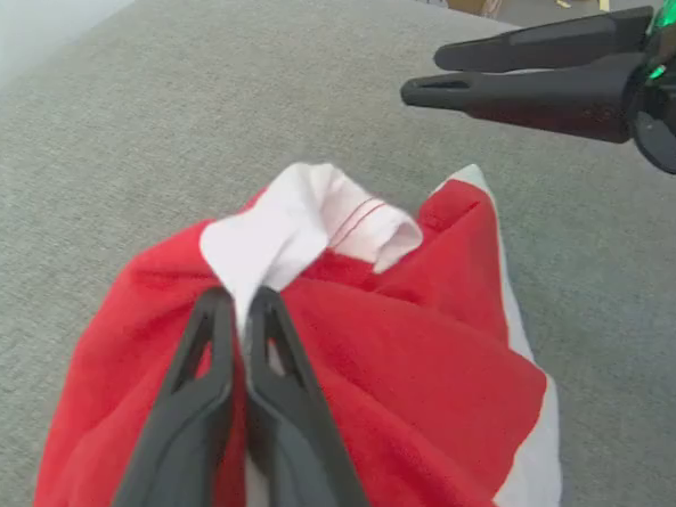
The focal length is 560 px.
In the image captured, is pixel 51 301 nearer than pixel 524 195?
Yes

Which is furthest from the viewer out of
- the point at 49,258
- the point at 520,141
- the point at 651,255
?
the point at 520,141

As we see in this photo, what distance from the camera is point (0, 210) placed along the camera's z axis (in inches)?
10.46

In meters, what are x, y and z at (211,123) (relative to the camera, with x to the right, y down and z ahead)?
(-0.077, -0.078, 0.331)

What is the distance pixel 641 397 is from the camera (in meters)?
0.255

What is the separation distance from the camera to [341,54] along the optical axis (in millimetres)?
408

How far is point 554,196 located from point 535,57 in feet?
0.391

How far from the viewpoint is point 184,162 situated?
0.996 ft

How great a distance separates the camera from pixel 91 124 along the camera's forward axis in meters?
0.321

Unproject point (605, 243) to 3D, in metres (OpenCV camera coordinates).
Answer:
(0.136, -0.006, 0.309)

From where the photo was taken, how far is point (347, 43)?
42.0 centimetres

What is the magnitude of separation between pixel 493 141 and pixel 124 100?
231mm

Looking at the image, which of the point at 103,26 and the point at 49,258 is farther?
the point at 103,26

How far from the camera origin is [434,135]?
0.350 metres

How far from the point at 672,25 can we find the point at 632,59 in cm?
1.5

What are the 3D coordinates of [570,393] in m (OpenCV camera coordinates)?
(0.095, 0.058, 0.252)

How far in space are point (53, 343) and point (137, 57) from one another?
24.1 cm

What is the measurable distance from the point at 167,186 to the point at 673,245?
26.6 centimetres

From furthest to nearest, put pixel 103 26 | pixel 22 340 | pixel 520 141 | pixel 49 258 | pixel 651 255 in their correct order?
pixel 103 26 → pixel 520 141 → pixel 651 255 → pixel 49 258 → pixel 22 340

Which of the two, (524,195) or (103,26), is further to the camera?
(103,26)

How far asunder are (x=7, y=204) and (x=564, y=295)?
11.03 inches

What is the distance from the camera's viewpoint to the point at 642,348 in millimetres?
271

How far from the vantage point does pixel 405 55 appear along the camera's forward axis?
41.7 centimetres
